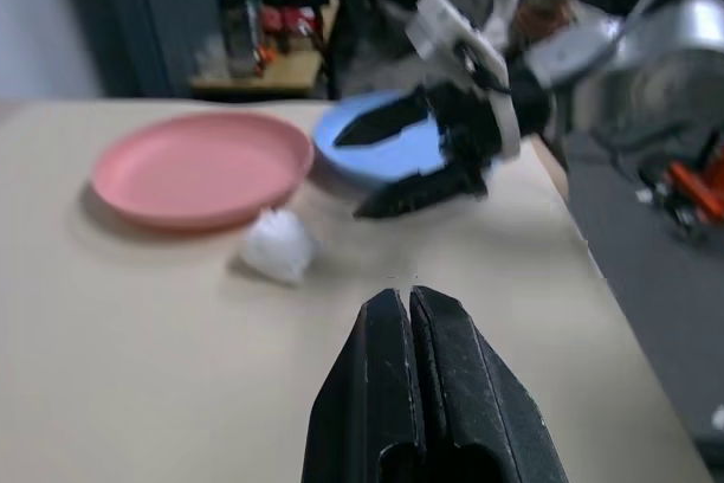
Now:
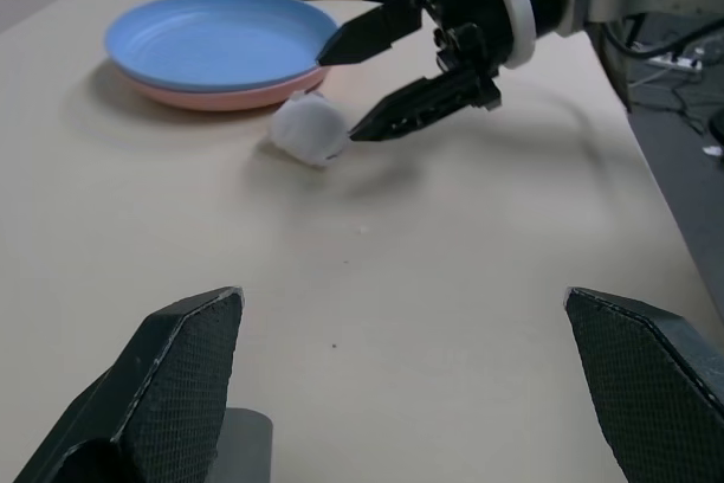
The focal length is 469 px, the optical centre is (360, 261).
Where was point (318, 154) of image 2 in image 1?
[290, 270]
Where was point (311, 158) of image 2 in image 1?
[279, 271]
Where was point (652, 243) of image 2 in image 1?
[604, 334]
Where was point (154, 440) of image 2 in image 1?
on the gripper
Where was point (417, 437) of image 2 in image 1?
out of view
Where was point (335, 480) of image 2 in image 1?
out of view
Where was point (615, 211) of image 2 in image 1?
[568, 304]
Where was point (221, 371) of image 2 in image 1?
on the gripper
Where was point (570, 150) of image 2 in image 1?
[521, 243]
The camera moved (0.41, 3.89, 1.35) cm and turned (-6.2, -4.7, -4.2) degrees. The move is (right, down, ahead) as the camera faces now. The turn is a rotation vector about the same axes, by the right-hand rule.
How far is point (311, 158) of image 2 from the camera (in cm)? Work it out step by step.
Same point in image 1: (279, 271)
Lens distortion: small
With the camera's turn undone = (279, 271) rotated by (6.2, 4.7, 4.2) degrees = (319, 216)
Shift in y = 216 − 158 = 58 px
Pixels from centre = 216 − 261 = -45 px
Depth = (focal length × move down − pixels from centre × move ahead) ÷ shift = (469 × 3.89 − (-45) × 1.35) ÷ 58 = (1824.41 − (-60.75)) ÷ 58 = 1885.16 ÷ 58 = 32.5 cm
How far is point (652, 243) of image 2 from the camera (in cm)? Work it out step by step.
Same point in image 1: (604, 334)
Lens distortion: small
With the camera's turn undone = (604, 334) rotated by (6.2, 4.7, 4.2) degrees = (647, 305)
Shift in y = 305 − 243 = 62 px
Pixels from centre = 305 − 261 = 44 px
Depth = (focal length × move down − pixels from centre × move ahead) ÷ shift = (469 × 3.89 − 44 × 1.35) ÷ 62 = (1824.41 − 59.4) ÷ 62 = 1765.01 ÷ 62 = 28.5 cm
